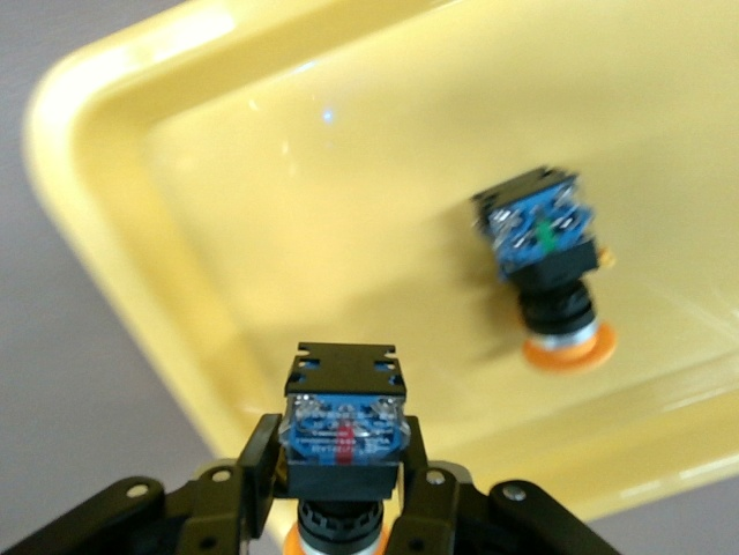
What's the z-distance of the point at (194, 355) from the camera? (in centimetres) Reply in plain English. -> Around 17.6 centimeters.
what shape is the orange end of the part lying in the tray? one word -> Round
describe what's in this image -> A black gripper holds a black and blue switch-like part with an orange end over a yellow tray, where a similar part is lying.
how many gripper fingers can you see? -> Two fingers
